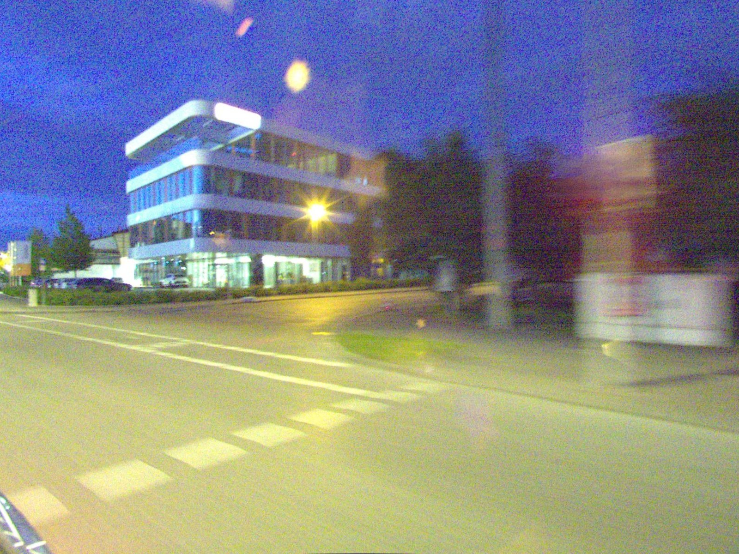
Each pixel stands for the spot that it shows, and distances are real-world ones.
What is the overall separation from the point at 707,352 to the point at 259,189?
37.7 meters

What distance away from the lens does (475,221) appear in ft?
52.3

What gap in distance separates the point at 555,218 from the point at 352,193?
3708 cm

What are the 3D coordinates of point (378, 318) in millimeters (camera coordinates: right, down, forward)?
(384, 1849, 21303)

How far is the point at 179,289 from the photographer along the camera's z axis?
50.2 meters

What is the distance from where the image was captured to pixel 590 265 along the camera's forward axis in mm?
17402

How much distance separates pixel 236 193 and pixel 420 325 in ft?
98.3

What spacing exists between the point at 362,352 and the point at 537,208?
7972 millimetres

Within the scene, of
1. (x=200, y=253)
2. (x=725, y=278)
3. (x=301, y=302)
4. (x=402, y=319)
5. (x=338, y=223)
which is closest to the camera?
(x=725, y=278)

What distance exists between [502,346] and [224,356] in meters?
6.98

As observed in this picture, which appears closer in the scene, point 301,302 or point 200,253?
point 301,302

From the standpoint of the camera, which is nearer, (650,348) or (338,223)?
(650,348)

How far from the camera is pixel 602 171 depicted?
6268 mm

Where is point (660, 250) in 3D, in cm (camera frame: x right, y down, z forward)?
(777, -69, 1241)

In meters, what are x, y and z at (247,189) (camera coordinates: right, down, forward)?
(-10.84, -7.59, 40.82)

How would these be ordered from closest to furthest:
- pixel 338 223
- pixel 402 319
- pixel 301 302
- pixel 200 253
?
pixel 402 319 < pixel 301 302 < pixel 200 253 < pixel 338 223

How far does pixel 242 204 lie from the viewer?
40629 mm

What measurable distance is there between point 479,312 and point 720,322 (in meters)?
10.4

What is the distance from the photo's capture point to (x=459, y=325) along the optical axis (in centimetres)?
1507

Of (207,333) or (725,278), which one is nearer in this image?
(725,278)

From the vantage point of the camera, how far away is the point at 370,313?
943 inches

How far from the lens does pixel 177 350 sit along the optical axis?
1326cm

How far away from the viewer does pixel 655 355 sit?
9258 mm
